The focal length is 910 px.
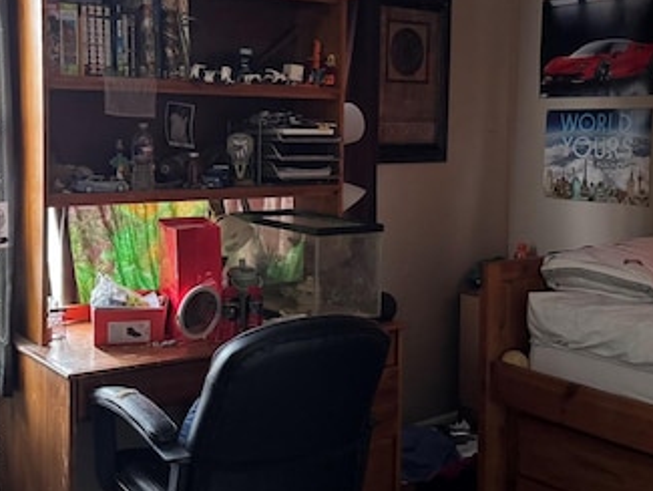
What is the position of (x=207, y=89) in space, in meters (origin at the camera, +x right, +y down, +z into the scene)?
(-0.36, -0.48, 2.72)

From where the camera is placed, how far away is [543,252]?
167 inches

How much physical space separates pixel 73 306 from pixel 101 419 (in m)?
0.60

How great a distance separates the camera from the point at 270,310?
2.85 meters

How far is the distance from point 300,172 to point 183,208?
42cm

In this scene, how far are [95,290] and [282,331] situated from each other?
2.93 ft

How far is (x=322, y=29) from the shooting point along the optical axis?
3.05 metres

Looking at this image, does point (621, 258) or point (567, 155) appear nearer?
point (621, 258)

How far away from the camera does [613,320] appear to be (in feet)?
9.22

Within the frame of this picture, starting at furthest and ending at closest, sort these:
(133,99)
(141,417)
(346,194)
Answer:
(346,194), (133,99), (141,417)

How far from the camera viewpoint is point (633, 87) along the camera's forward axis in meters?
3.82

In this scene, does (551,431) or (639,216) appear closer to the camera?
(551,431)

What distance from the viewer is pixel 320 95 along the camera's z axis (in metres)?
2.99

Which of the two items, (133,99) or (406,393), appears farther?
(406,393)

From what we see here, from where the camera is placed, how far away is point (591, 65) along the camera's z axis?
3.95m

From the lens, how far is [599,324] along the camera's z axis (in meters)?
2.83

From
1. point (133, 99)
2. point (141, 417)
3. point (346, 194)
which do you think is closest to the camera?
point (141, 417)

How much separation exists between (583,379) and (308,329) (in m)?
1.27

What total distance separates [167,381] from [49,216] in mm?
595

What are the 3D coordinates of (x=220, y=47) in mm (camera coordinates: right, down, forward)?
(-363, -673, 3029)

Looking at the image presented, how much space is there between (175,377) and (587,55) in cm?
246

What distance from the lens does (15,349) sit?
251 cm

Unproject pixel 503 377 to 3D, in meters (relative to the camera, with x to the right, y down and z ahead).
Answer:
(0.58, 0.43, 3.05)
